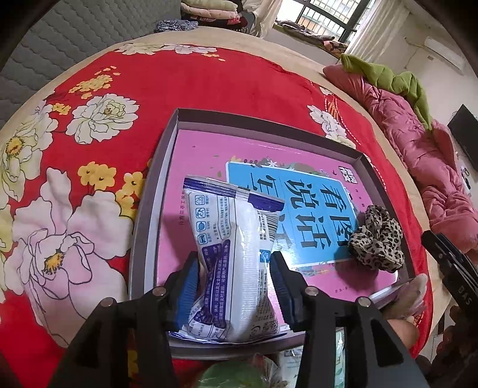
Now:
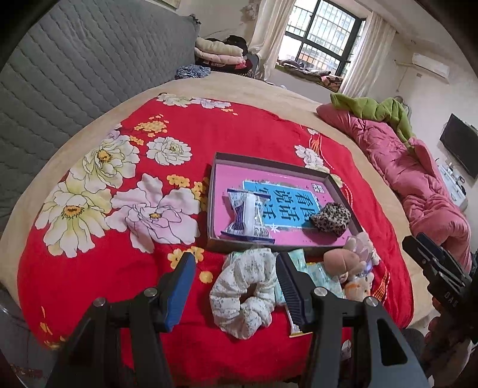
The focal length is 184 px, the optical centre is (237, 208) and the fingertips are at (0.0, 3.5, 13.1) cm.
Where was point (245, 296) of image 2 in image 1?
out of view
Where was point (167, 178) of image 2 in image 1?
[78, 173]
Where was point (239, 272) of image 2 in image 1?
out of view
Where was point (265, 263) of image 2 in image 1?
out of view
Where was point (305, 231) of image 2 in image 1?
[340, 268]
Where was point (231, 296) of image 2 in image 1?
out of view
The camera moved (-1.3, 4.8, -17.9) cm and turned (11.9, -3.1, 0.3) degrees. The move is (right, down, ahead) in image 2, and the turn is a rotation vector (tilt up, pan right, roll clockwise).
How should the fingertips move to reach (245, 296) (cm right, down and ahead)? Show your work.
Same point in image 1: out of view, so can't triangulate
Depth by eye ≈ 19.4 cm
Right of the camera ≈ 1.0 cm
Down from the camera ≈ 10.1 cm
From the fingertips = (right, down, depth) − fingertips = (1.0, 10.1, 19.4) − (0.0, 3.5, 13.1) = (1.0, 6.6, 6.3) cm
Between the fingers? no
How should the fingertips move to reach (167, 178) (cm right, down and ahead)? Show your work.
Same point in image 1: (78, 173)
Lens distortion: too large to triangulate
Depth by eye ≈ 31.1 cm
Right of the camera ≈ -12.6 cm
Down from the camera ≈ -5.5 cm
From the fingertips = (right, down, depth) − fingertips = (-12.6, -5.5, 31.1) − (0.0, 3.5, 13.1) = (-12.6, -9.0, 18.0) cm
Between the fingers? no
